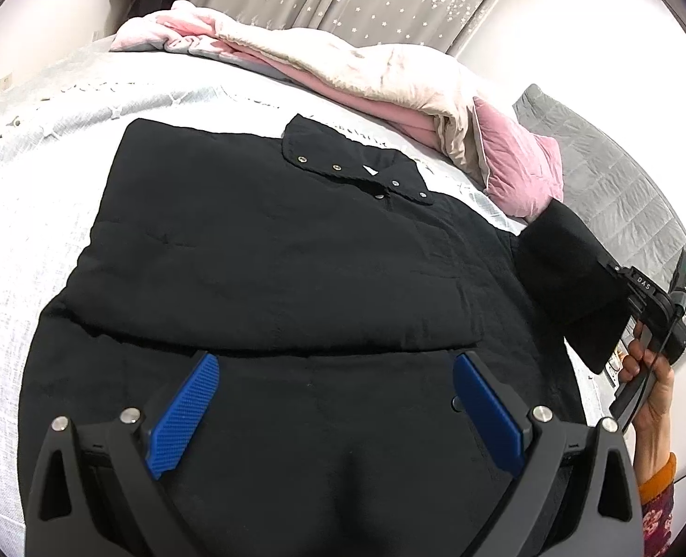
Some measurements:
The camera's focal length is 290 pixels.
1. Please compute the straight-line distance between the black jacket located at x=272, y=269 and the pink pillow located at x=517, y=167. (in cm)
Close to 83.8 centimeters.
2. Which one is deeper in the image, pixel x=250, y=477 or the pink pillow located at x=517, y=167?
Looks like the pink pillow located at x=517, y=167.
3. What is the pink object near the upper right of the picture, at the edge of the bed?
It is a pink pillow.
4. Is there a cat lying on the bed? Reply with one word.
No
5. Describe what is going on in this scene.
A black garment with a snap-button collar is laid out on a bed with a white cover. A hand at the right holds a dark gripper device near one of its sleeves, and two gripper fingers with blue pads reach in from the bottom. Pink and cream bedding is bunched up behind the garment, with a grey curtain in the background.
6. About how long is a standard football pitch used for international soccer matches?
About 100 to 110 metres
